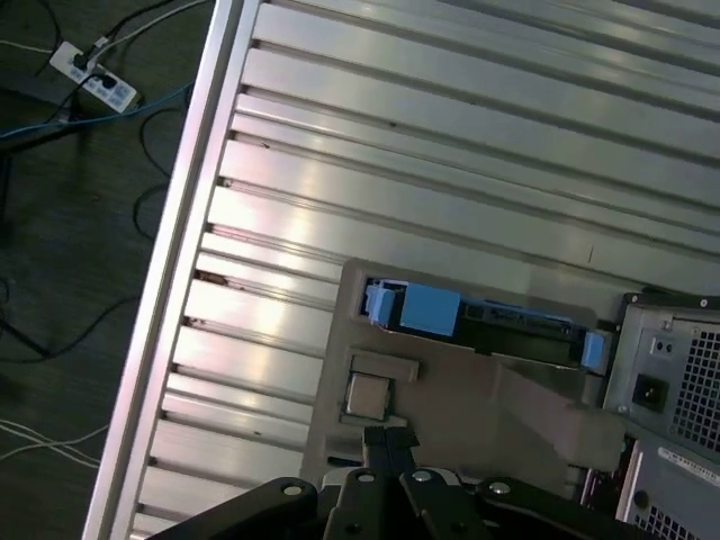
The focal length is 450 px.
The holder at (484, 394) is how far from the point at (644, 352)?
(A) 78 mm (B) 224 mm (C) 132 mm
(C)
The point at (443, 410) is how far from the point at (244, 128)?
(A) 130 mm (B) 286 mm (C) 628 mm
(B)
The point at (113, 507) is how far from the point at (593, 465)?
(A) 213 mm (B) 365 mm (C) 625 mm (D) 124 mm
(B)
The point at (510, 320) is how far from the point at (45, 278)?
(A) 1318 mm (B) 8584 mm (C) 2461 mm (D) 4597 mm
(A)
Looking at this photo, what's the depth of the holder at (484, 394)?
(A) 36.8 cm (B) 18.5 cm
(A)
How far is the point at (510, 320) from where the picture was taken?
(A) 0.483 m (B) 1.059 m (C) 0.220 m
(C)
